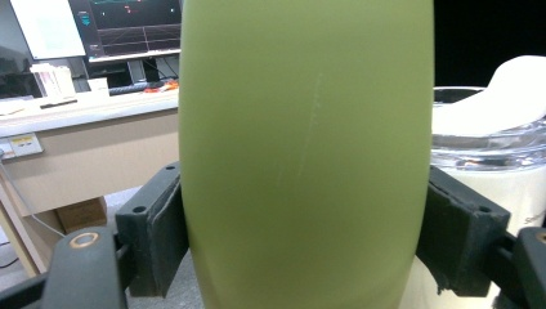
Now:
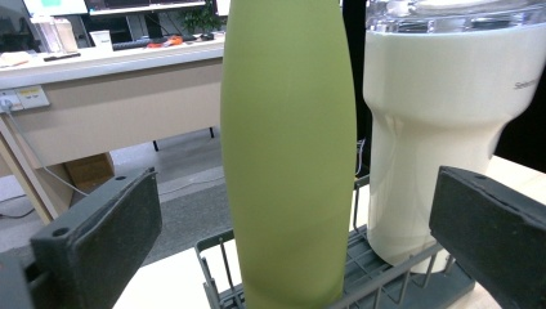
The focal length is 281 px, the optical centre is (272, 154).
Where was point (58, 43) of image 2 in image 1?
[56, 89]
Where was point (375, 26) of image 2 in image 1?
moved
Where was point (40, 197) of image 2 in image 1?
[25, 245]
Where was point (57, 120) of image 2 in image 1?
[49, 166]
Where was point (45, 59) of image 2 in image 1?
[42, 107]
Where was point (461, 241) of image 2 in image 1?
on the gripper
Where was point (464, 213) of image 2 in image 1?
on the gripper
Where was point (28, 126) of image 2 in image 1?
[19, 174]
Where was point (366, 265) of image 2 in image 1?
out of view
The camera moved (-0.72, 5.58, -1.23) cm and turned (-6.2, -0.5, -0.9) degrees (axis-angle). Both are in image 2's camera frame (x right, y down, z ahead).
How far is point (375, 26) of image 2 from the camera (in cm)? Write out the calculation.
Same point in image 1: it moved, so can't triangulate
Estimated depth ≈ 17.1 cm
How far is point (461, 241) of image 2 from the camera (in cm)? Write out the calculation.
Same point in image 1: it moves with the camera, so can't triangulate
Estimated depth ≈ 8.0 cm
